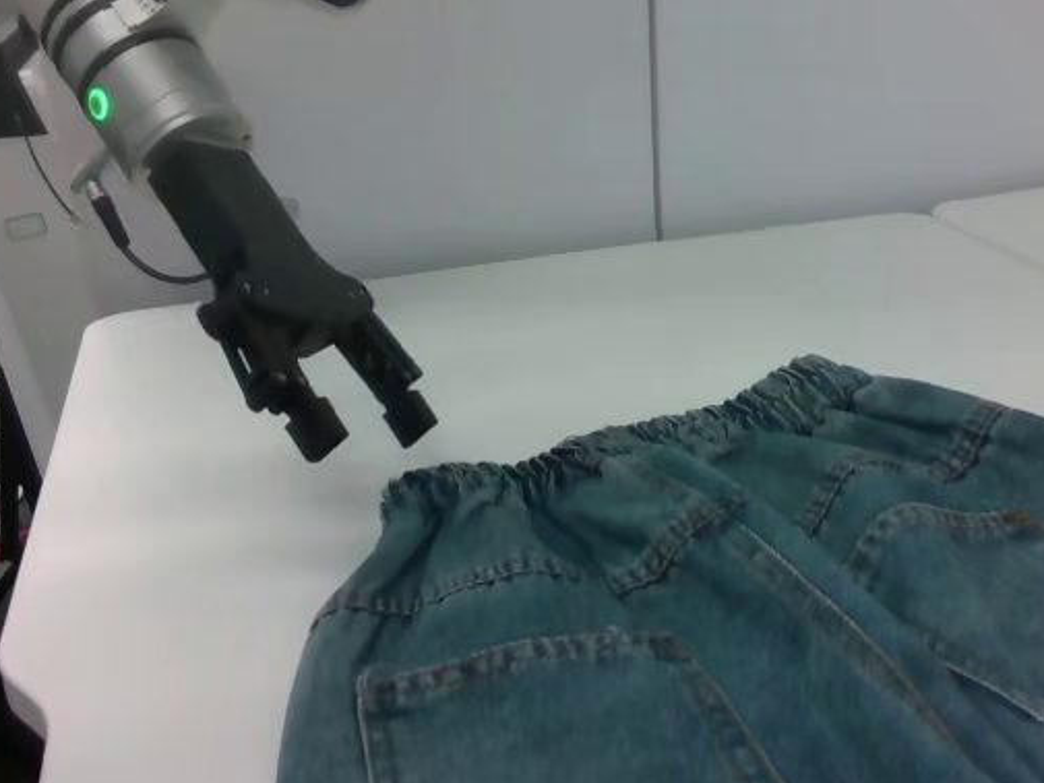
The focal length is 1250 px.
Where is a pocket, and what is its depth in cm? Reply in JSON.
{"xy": [604, 726], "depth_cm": 37.6}
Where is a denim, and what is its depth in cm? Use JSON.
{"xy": [834, 596], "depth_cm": 41.8}
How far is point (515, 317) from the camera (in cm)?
74.6
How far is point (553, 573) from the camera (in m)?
0.45
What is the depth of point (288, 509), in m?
0.54
